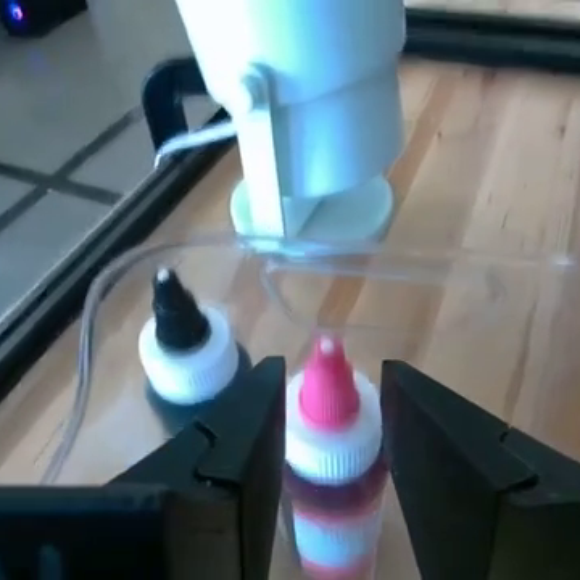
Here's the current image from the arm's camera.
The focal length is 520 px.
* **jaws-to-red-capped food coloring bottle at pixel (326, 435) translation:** 0.4 cm left, 1.0 cm down and 0.3 cm back.
